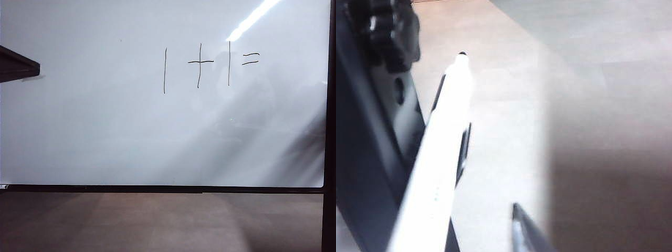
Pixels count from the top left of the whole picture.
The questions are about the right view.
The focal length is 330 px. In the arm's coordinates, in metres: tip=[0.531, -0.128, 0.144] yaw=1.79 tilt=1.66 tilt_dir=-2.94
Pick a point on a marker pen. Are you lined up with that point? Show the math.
Marker pen: pixel (437, 160)
Spot straight below the gripper: (423, 207)
Offset right in the picture ≈ 0.004 m
Offset up in the picture ≈ 0.013 m
Picture right, in the arm's axes = (cos(yaw), sin(yaw)) = (cos(1.79), sin(1.79)) = (-0.217, 0.976)
Picture up, in the arm's axes = (-sin(yaw), cos(yaw)) = (-0.976, -0.217)
Move = offset right * picture right + offset up * picture up = 0.004 * (-0.217, 0.976) + 0.013 * (-0.976, -0.217) = (-0.014, 0.001) m
Target = tip + move = (0.531, -0.128) + (-0.014, 0.001) = (0.517, -0.127) m
Distance to move = sqrt((-0.014)^2 + 0.001^2) = 0.014 m
Lined up (within 0.02 m)? 0.014 < 0.02, so yes
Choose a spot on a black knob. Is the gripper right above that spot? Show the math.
Black knob: pixel (393, 28)
Spot straight below the gripper: (423, 207)
Offset right in the picture ≈ 0.001 m
Offset up in the picture ≈ 0.013 m
Picture right, in the arm's axes = (cos(yaw), sin(yaw)) = (cos(1.79), sin(1.79)) = (-0.217, 0.976)
Picture up, in the arm's axes = (-sin(yaw), cos(yaw)) = (-0.976, -0.217)
Move = offset right * picture right + offset up * picture up = 0.001 * (-0.217, 0.976) + 0.013 * (-0.976, -0.217) = (-0.013, -0.002) m
Target = tip + move = (0.531, -0.128) + (-0.013, -0.002) = (0.518, -0.130) m
Distance to move = sqrt((-0.013)^2 + (-0.002)^2) = 0.013 m
Lined up (within 0.02 m)? 0.013 < 0.02, so yes
